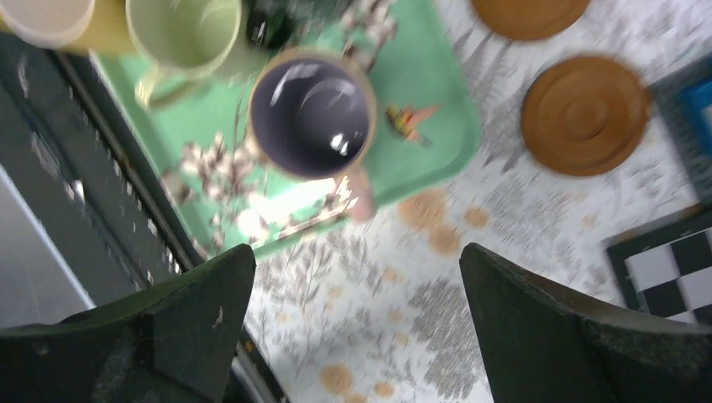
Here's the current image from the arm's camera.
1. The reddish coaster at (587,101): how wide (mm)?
109 mm
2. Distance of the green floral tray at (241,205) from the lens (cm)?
38.0 cm
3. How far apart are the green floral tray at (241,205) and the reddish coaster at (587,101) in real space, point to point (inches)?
13.6 in
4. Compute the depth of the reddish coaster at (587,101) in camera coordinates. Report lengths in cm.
32.3 cm
